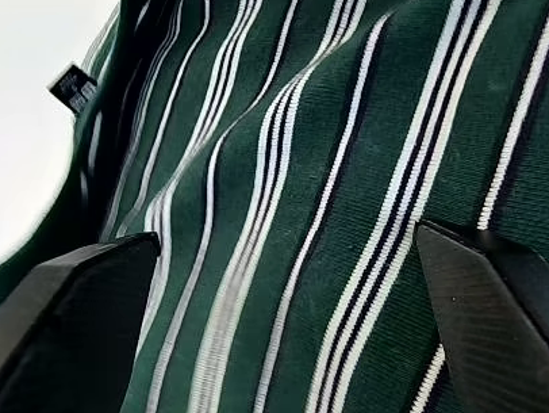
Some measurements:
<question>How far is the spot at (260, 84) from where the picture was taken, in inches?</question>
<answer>About 6.2 in.</answer>
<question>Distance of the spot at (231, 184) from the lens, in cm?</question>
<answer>About 14.0 cm.</answer>
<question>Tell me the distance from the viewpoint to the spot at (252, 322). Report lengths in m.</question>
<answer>About 0.128 m.</answer>
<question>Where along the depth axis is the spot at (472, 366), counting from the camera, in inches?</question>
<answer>About 2.9 in.</answer>
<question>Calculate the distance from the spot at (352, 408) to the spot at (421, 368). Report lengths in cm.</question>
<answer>About 2.1 cm.</answer>
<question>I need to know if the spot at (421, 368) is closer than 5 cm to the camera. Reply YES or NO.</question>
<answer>NO.</answer>
